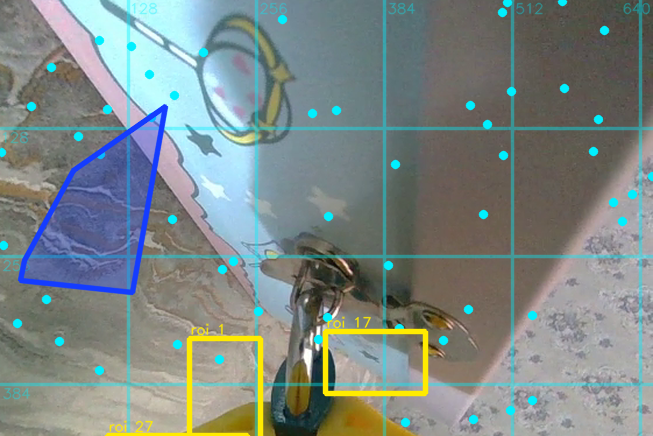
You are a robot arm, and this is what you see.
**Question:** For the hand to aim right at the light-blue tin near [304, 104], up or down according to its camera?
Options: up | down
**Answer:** up

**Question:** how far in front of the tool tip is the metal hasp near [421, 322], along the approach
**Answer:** 7 millimeters

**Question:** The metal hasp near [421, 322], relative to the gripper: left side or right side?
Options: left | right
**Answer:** right

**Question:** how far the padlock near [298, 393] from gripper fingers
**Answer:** 18 millimeters

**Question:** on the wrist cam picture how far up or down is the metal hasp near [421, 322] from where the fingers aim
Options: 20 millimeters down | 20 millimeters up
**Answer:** 20 millimeters up

